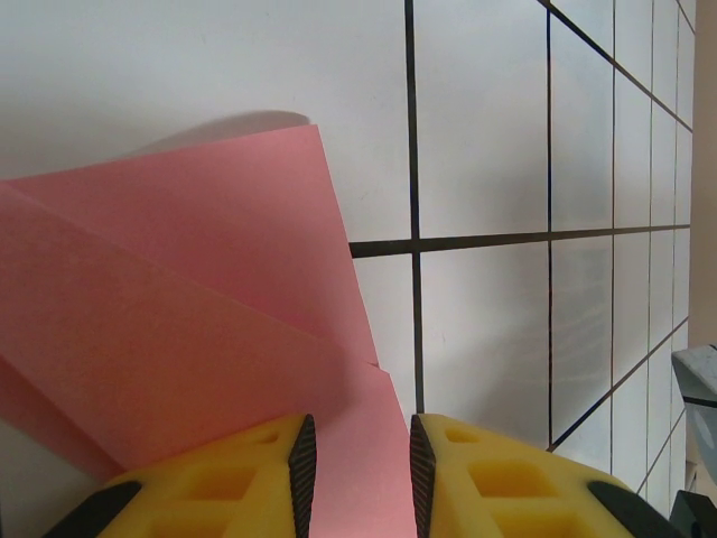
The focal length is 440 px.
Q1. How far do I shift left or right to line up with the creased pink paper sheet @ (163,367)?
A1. Left by 0.034 meters.

